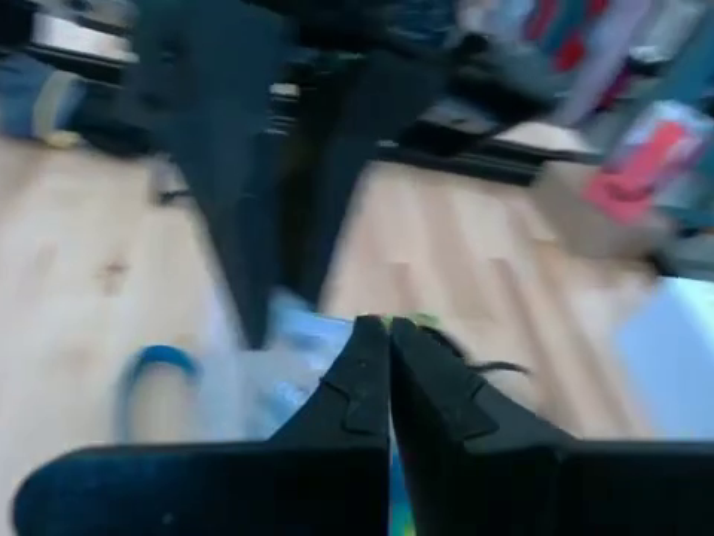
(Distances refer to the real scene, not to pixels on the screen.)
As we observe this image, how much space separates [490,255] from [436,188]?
103 mm

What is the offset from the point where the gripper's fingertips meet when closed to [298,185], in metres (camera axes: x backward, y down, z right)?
(-0.010, -0.038, -0.022)

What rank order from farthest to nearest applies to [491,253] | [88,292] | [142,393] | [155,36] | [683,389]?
[491,253] > [683,389] > [88,292] > [142,393] > [155,36]

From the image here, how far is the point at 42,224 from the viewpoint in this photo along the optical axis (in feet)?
1.165

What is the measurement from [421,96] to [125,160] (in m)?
0.377

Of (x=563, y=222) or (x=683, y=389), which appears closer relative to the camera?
(x=683, y=389)

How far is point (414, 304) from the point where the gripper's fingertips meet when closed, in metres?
0.298

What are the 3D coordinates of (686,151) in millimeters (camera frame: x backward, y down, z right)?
(-464, -111, 312)

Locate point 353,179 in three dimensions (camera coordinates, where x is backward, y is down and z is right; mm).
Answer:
(-125, -23, -1)

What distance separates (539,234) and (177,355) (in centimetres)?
39.3

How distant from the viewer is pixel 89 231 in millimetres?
364

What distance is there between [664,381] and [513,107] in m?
0.323

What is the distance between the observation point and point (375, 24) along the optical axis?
11.7 centimetres

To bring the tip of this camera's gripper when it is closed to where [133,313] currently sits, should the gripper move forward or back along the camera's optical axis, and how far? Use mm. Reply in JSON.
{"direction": "forward", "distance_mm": 216}

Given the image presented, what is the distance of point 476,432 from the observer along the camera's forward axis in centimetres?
6.2

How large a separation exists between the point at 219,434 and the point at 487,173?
43.0cm

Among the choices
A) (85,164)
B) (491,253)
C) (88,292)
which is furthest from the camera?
(491,253)

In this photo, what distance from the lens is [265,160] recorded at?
11.2cm

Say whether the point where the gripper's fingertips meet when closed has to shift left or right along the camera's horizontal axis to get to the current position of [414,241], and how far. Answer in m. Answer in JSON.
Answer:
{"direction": "right", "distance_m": 0.046}

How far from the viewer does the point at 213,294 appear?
13.97 inches

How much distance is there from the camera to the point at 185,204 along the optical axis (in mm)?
418

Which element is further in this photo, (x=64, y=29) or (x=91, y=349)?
(x=64, y=29)

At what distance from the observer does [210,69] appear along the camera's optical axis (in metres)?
0.103

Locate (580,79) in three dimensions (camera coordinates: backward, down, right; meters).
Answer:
(-2.704, -1.046, 1.242)

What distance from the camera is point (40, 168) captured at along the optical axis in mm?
393

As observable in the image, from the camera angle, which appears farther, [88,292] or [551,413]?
[551,413]
